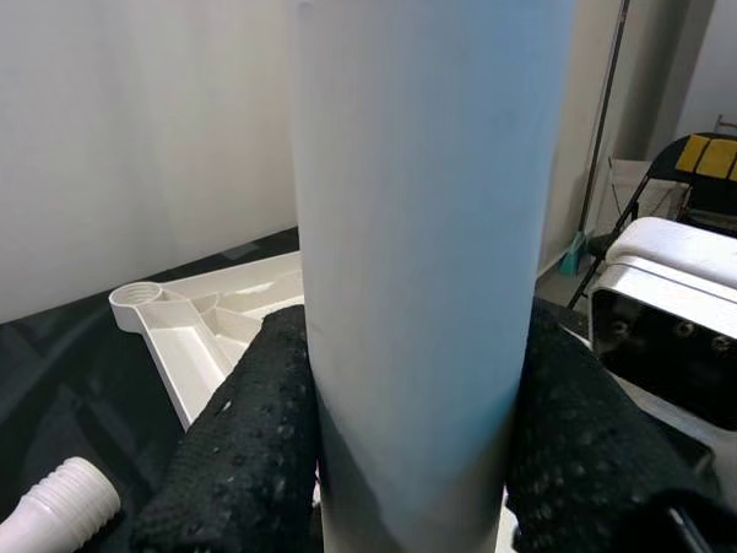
the spot at (x=88, y=69) distance from viewpoint: 54.2 centimeters
depth reading for the spot at (x=323, y=473): 7.8 centimeters
depth of the spot at (x=545, y=415): 6.5 centimeters
the spot at (x=88, y=69) ↔ the spot at (x=545, y=415) distance: 62.9 centimeters
